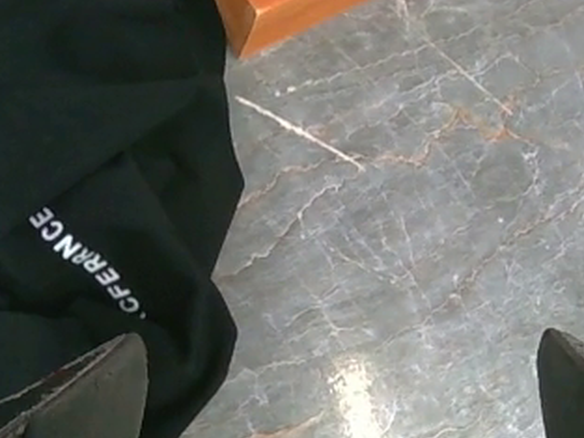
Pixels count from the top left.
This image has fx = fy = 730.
> Give me the range from the camera to the surface at <568, 140>.
A. 15.0in
B. 3.1in
C. 8.8in
D. 5.2in
A
> The surface at <450, 330> is how far from the camera?
A. 13.5in
B. 22.7in
C. 38.0in
A
> what depth is the surface at <137, 327> at
A. 11.5in
B. 22.0in
A
> What is the distance between the camera and the surface at <109, 23>?
A. 6.5in
B. 12.4in
B
> I'd like to know the distance between the surface at <137, 327> and the surface at <273, 317>.
A. 12.8in
B. 4.2in
C. 2.4in
D. 7.4in
C
> What's the depth to the surface at <56, 92>?
A. 6.9in
B. 11.7in
B
